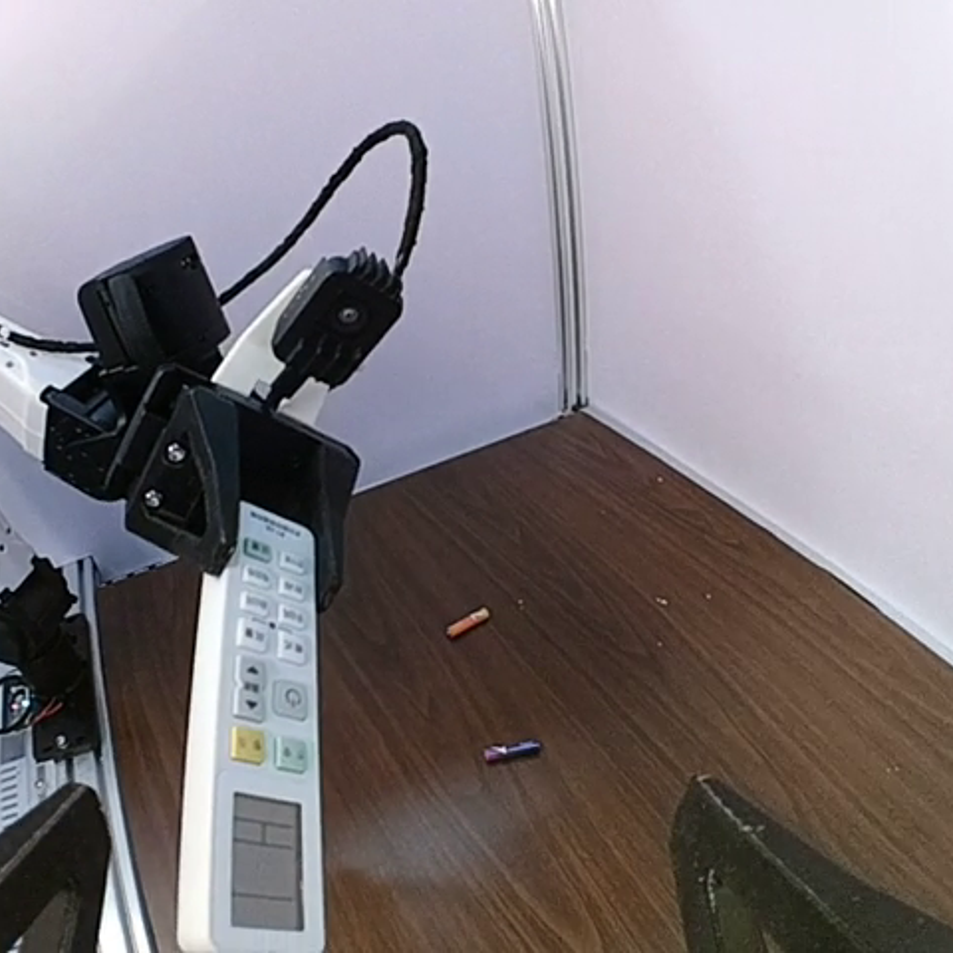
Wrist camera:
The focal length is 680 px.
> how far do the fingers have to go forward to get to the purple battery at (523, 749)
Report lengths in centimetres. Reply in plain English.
The approach depth from the fingertips to the purple battery at (523, 749) is about 30.4 centimetres.
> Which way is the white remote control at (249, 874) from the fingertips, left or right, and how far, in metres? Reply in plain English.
The arm's lateral step to align the jaws with the white remote control at (249, 874) is 0.035 metres left.
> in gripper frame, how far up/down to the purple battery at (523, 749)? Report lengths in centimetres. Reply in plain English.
The TCP, moving up or down in the gripper frame to center on the purple battery at (523, 749), needs to go 31.2 centimetres down.
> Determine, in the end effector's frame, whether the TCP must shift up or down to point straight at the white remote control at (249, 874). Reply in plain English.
In the end effector's frame, pointing straight at the white remote control at (249, 874) requires the gripper to move down.
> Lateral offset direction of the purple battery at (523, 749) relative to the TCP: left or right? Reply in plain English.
The lateral correction needed for the purple battery at (523, 749) is to the right.
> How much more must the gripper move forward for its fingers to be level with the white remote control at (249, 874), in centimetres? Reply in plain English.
For the fingertips to be even with the white remote control at (249, 874), the arm must advance 3.3 centimetres.
